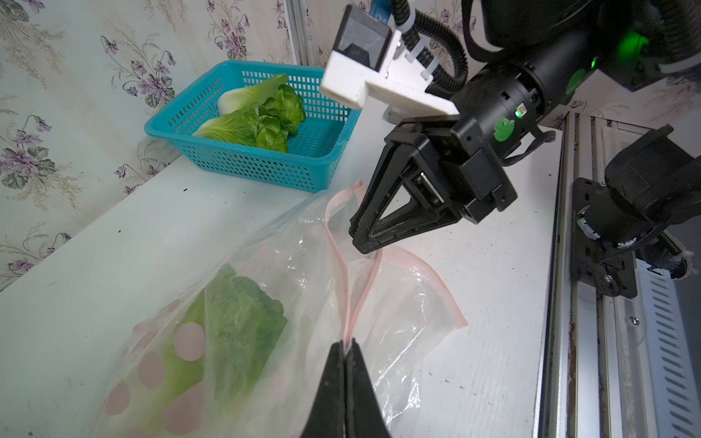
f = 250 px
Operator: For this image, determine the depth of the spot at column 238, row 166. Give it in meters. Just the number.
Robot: 0.45
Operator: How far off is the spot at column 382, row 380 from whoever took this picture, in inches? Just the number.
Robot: 11
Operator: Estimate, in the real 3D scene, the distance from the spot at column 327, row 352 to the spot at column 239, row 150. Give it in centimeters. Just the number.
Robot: 29
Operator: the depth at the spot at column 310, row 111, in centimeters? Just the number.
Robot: 57
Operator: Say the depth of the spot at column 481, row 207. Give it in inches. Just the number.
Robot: 7
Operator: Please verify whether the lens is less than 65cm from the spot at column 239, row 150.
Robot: Yep.
